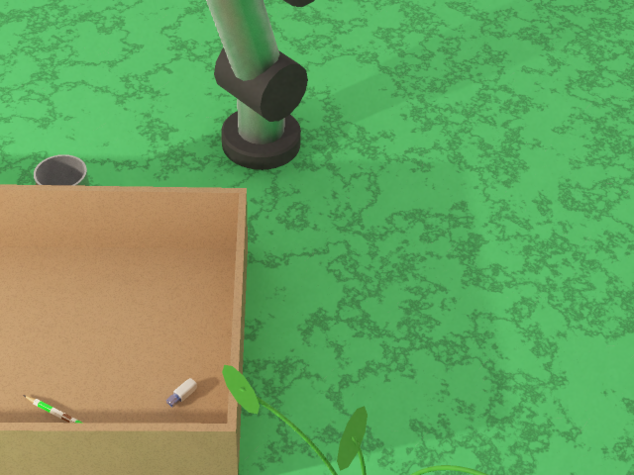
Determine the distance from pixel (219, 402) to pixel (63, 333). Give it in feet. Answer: It comes to 0.8 feet.
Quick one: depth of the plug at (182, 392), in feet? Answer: Somewhere near 4.0 feet.
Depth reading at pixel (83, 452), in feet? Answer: About 3.6 feet.
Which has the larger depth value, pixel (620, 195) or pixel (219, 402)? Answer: Pixel (620, 195) is more distant.
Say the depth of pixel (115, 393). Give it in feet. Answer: I'd estimate 4.0 feet.
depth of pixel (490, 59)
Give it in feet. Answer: It's roughly 5.8 feet from the lens.
